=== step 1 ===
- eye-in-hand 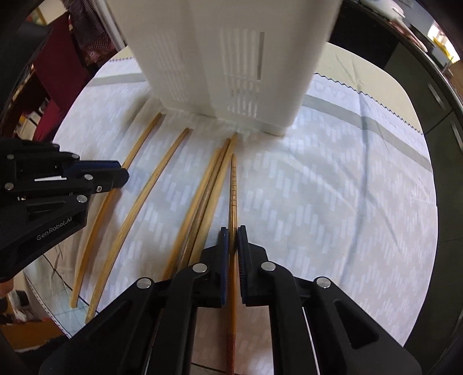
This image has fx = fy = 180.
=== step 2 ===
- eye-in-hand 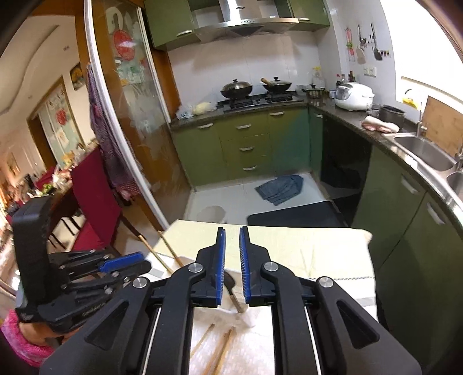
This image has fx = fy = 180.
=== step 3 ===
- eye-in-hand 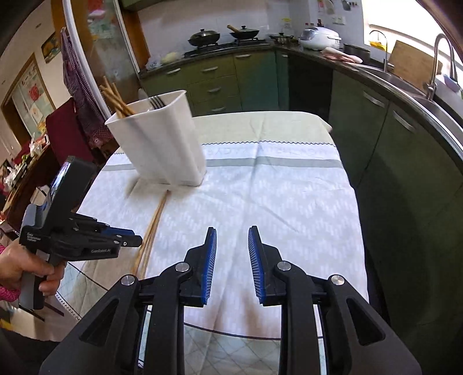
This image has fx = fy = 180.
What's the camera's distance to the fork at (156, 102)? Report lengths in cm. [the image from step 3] About 25 centimeters
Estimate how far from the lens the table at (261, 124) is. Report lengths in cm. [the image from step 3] About 41 centimeters
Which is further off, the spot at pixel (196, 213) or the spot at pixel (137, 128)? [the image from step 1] The spot at pixel (137, 128)
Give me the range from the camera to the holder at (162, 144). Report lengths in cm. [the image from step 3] About 24 centimeters
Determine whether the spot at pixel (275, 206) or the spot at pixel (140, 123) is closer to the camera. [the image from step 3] The spot at pixel (140, 123)
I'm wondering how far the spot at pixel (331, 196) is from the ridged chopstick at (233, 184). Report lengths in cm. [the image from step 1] About 8 centimeters
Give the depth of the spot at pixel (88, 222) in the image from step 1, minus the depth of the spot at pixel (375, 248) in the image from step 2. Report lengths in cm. -58 centimeters
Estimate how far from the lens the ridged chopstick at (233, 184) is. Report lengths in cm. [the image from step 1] About 14 centimeters
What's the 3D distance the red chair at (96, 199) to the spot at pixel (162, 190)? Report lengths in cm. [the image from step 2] About 53 centimeters
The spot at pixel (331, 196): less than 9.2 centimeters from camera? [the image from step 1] No
